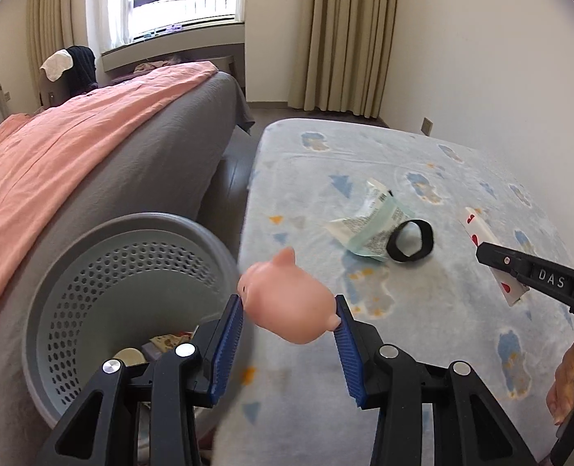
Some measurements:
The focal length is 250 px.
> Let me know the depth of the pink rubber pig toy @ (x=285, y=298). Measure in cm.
10.0 cm
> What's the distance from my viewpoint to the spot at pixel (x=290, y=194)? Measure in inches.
12.9 in
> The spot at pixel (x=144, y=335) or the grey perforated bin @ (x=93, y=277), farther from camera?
the spot at pixel (x=144, y=335)
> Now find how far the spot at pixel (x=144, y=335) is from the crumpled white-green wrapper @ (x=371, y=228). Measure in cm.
38.5 cm
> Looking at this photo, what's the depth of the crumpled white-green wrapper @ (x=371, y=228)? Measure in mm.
249 mm
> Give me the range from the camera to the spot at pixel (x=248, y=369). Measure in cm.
17.2 cm
